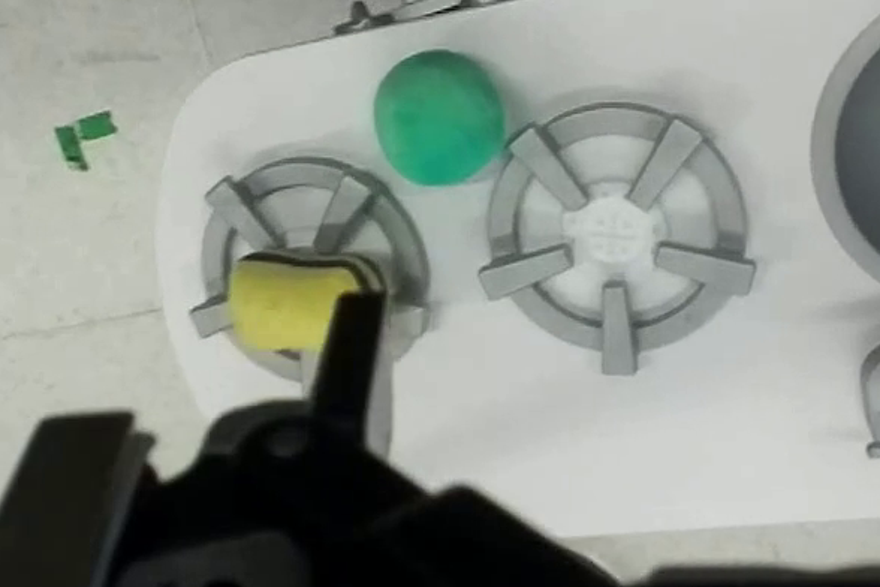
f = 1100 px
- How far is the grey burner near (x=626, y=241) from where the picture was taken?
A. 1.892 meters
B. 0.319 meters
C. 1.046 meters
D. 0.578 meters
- D.
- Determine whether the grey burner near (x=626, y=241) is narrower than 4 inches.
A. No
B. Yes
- A.
